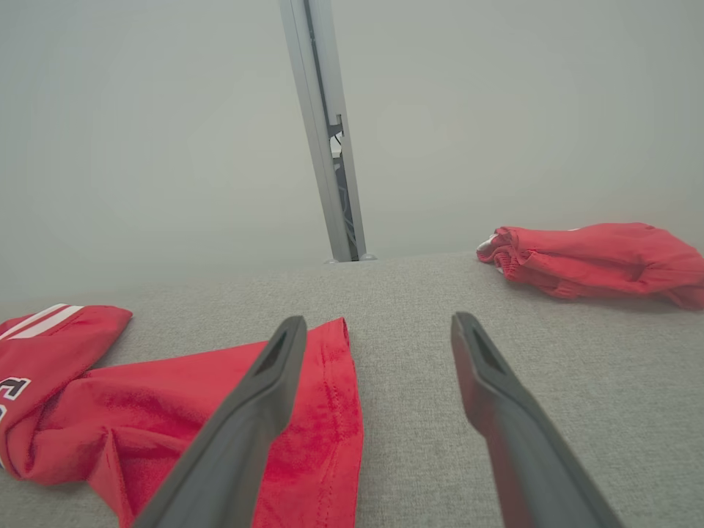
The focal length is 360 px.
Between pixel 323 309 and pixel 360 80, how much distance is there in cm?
43.9

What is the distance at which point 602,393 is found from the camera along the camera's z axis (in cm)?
19.9

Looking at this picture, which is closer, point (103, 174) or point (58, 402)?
point (58, 402)

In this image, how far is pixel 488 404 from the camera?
0.240 feet

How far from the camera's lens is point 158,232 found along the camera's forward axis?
2.465 ft

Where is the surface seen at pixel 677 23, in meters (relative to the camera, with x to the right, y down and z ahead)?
(0.486, -0.362, 0.520)

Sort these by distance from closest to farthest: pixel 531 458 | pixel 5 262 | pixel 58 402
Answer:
pixel 531 458 < pixel 58 402 < pixel 5 262

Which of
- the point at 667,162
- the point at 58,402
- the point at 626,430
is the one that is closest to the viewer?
the point at 626,430

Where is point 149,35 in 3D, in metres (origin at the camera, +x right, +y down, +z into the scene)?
(-0.318, -0.357, 0.602)

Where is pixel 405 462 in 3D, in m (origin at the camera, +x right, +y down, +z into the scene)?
(0.027, 0.103, 0.179)

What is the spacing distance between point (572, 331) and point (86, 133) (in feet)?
2.660

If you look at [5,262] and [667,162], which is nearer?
[667,162]

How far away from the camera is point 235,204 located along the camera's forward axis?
0.713m

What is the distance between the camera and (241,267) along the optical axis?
0.769 metres

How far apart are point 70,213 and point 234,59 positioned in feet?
1.494

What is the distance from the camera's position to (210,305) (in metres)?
0.371

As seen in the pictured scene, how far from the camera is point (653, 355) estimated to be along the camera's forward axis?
0.727 ft

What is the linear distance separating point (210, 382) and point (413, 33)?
573 mm

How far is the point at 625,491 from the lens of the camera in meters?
0.150

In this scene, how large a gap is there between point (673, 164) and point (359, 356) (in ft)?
2.293

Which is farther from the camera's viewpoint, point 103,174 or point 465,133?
point 103,174

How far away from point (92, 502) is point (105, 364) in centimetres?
13.3

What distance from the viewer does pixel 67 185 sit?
722 millimetres
